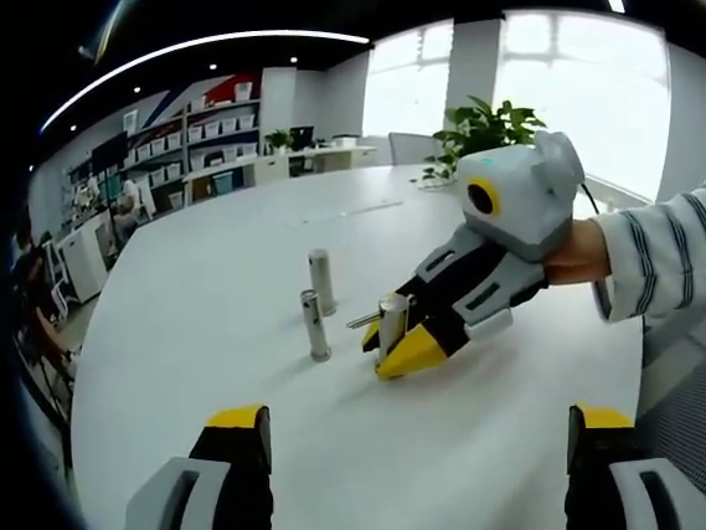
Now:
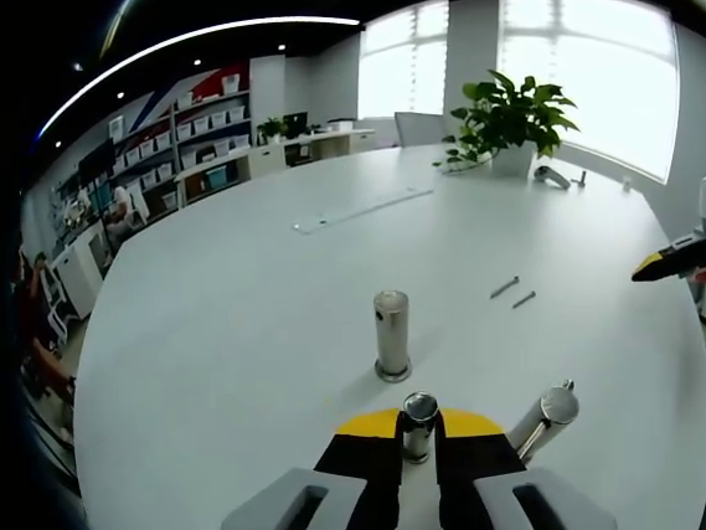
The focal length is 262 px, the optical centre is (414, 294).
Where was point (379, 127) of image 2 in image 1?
[381, 145]
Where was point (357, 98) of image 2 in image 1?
[363, 115]
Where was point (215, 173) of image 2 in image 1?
[221, 178]
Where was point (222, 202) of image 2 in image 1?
[222, 204]
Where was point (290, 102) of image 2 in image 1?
[298, 115]
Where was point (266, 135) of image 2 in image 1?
[272, 146]
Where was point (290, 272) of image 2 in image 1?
[274, 254]
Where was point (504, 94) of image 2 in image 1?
[481, 118]
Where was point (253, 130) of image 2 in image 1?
[261, 140]
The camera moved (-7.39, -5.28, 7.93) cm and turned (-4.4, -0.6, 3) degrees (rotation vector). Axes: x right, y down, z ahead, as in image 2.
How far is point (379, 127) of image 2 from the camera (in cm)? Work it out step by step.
In image 1: (381, 145)
Lens distortion: too large to triangulate
Depth ~ 328.3 cm
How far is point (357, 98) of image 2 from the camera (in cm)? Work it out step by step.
In image 1: (363, 115)
Lens distortion: too large to triangulate
Depth ~ 328.3 cm
